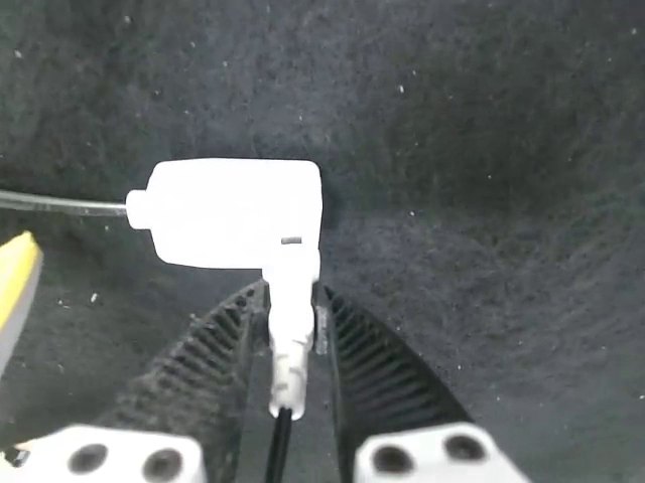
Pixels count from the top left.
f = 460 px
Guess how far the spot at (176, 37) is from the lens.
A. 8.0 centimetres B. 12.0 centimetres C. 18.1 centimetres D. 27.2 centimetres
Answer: B
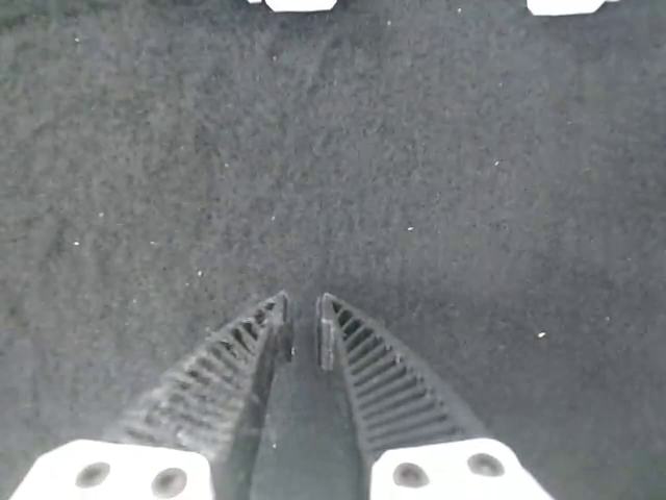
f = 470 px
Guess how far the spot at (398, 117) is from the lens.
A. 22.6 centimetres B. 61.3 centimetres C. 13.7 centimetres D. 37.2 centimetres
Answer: C
